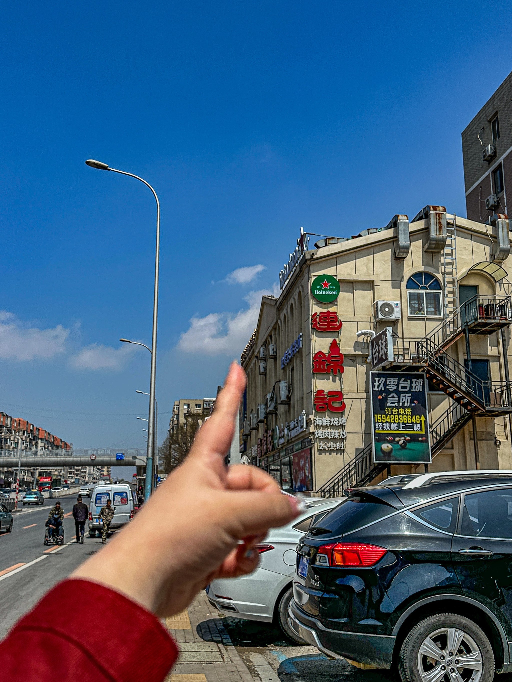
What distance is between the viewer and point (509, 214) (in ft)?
137

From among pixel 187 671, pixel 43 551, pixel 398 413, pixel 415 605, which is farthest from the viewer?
pixel 398 413

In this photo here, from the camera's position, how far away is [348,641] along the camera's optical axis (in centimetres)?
556

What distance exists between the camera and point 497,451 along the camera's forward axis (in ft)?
84.9

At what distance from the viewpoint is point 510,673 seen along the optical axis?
6.44 metres

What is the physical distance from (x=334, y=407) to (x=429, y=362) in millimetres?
4331

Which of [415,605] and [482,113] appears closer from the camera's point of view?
[415,605]

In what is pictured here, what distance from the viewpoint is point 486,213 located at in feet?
151

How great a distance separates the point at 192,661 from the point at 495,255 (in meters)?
25.9

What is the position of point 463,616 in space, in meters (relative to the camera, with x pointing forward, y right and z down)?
(5.61, 1.89, 2.51)

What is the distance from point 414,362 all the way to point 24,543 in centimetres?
1690

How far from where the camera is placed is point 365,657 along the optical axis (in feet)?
18.1

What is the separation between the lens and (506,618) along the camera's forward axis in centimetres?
552

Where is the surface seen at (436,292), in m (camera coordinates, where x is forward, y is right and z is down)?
(27.97, 8.18, -2.22)

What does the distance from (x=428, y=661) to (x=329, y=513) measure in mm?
1813

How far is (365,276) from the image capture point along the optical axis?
2786cm

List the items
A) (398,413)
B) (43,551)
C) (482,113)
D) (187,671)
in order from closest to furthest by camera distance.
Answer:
(187,671) < (43,551) < (398,413) < (482,113)

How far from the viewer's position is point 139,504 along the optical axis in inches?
1694

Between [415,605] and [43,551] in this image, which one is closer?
[415,605]

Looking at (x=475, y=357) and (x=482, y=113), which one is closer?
(x=475, y=357)

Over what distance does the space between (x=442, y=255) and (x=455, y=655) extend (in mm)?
24755

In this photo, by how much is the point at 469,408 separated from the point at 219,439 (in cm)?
2558

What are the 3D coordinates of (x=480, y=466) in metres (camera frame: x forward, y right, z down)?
(25.47, 9.30, 5.20)
